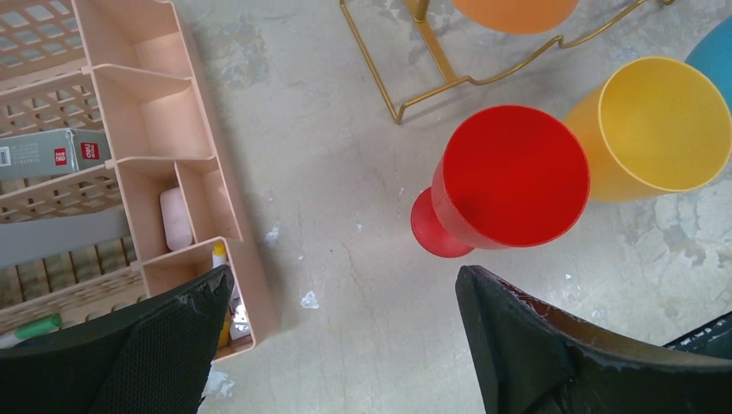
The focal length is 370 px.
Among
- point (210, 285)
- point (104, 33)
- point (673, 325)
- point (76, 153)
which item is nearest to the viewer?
point (210, 285)

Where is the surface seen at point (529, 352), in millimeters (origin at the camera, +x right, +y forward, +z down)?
(41, 95, 37)

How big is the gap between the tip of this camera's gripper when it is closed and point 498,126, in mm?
141

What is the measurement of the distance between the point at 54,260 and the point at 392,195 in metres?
0.322

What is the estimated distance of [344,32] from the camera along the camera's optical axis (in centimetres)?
39.5

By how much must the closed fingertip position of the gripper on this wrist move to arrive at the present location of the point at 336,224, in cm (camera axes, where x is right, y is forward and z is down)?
(-2.6, 21.4, -1.1)

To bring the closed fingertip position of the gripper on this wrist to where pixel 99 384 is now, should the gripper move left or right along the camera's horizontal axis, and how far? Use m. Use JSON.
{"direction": "left", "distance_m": 0.048}

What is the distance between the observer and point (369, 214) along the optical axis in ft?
1.197

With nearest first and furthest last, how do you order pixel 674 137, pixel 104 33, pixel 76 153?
pixel 674 137 < pixel 76 153 < pixel 104 33

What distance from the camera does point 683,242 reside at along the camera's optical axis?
37.3 centimetres

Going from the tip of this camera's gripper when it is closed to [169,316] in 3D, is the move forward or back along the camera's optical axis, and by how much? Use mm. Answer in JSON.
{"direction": "back", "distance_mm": 47}

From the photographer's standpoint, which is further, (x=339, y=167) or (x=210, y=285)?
(x=339, y=167)

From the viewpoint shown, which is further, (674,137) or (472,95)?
(472,95)

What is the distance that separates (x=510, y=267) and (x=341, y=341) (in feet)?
0.583

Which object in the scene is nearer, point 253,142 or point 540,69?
point 253,142

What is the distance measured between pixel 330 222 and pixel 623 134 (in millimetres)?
257

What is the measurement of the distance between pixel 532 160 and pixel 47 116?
40.5 cm

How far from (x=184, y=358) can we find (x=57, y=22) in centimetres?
37.4

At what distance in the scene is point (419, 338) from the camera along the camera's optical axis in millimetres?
348

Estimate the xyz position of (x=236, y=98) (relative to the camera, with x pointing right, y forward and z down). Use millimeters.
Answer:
(-138, 379, -115)

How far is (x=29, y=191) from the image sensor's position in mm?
267

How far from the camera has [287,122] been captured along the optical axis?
376mm

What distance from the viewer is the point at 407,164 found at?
374 mm

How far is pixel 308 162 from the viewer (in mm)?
371

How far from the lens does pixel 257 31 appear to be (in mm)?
391

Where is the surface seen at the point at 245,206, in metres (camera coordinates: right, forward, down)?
(-0.123, 0.361, -0.004)

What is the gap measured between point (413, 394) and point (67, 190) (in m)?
0.338
